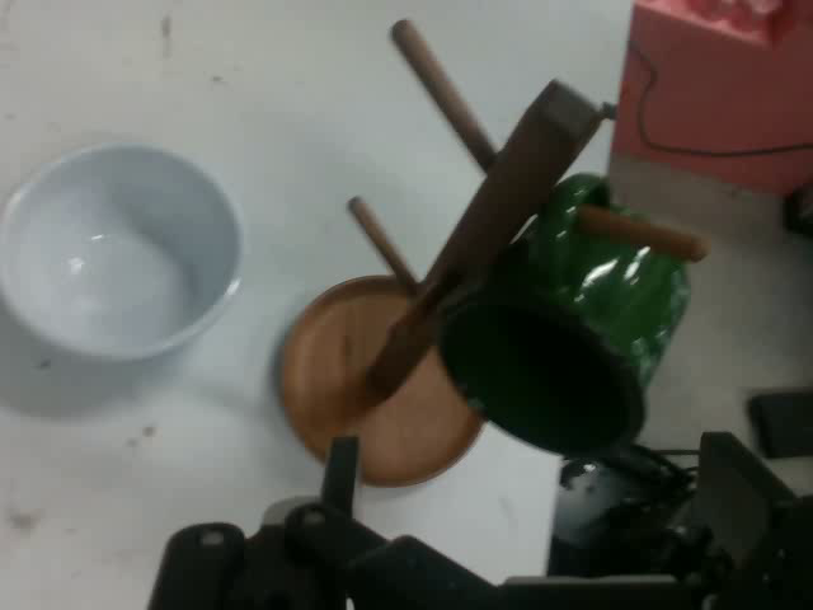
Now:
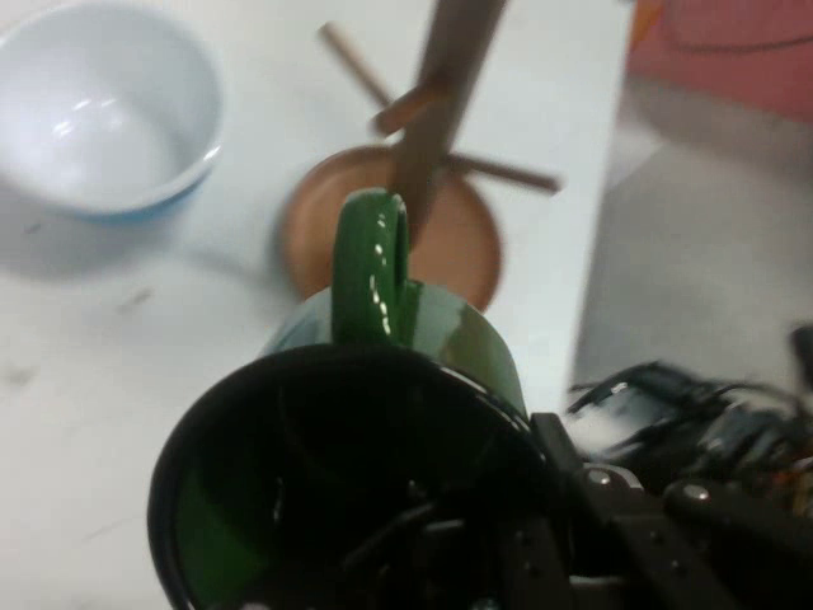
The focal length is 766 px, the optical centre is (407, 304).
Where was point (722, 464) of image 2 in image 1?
[688, 552]
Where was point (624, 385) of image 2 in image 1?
[594, 464]
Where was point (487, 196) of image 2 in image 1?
hidden
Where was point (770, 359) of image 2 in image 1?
[729, 429]
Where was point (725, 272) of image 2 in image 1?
[687, 343]
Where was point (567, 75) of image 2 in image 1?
hidden
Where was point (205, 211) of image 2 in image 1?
[209, 343]
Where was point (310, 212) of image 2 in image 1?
[311, 345]
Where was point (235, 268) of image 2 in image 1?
[238, 401]
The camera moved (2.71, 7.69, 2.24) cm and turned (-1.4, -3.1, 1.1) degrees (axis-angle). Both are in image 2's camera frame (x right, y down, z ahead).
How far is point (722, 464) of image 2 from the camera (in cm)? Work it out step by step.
In image 1: (688, 552)
Lens distortion: small
Without the rotation = (688, 552) rotated by (1.4, 3.1, -1.1) degrees = (738, 531)
Disparity in y = 531 − 464 = 67 px
Pixels from centre = 531 − 304 = 227 px
Depth = (focal length × move down − pixels from centre × move ahead) ÷ disparity = (766 × 7.69 − 227 × 2.24) ÷ 67 = (5890.54 − 508.48) ÷ 67 = 5382.06 ÷ 67 = 80.3 cm
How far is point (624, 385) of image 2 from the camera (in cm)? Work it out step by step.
In image 1: (594, 464)
Lens distortion: small
Without the rotation = (594, 464) rotated by (1.4, 3.1, -1.1) degrees = (640, 443)
Disparity in y = 443 − 385 = 58 px
Pixels from centre = 443 − 304 = 139 px
Depth = (focal length × move down − pixels from centre × move ahead) ÷ disparity = (766 × 7.69 − 139 × 2.24) ÷ 58 = (5890.54 − 311.36) ÷ 58 = 5579.18 ÷ 58 = 96.2 cm
